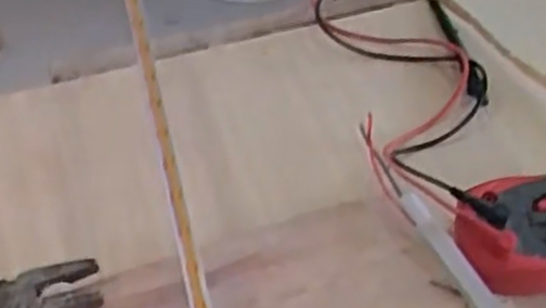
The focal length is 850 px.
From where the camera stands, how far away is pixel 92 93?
0.582m

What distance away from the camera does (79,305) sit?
475 millimetres

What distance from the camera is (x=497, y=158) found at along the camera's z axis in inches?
21.42

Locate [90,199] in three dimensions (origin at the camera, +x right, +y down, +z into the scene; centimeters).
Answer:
(-11.5, 2.8, 54.5)

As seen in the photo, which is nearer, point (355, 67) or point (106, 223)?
point (106, 223)

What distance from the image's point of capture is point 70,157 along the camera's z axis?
55.7 centimetres

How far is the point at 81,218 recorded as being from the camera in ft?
1.772

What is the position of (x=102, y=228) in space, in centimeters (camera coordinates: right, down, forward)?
(-10.5, 4.5, 53.1)

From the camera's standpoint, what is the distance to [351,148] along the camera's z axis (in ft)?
1.788

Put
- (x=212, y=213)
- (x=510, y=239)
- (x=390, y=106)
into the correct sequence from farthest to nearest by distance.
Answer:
(x=390, y=106) > (x=212, y=213) > (x=510, y=239)

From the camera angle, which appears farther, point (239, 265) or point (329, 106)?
point (329, 106)

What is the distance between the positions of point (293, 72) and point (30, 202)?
0.196 metres

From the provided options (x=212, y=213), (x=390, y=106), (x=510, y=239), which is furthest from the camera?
(x=390, y=106)

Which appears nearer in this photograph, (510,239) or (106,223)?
(510,239)

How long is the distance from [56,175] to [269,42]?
0.182m

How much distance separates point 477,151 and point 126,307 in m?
0.243

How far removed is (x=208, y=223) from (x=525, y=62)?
248mm

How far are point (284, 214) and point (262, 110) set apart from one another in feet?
0.278

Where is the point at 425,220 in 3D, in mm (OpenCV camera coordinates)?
(79, 35, 439)

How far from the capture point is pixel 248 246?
507 mm

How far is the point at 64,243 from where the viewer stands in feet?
1.747

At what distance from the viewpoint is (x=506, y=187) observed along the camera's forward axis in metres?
0.504

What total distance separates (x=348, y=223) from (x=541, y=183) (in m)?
0.118
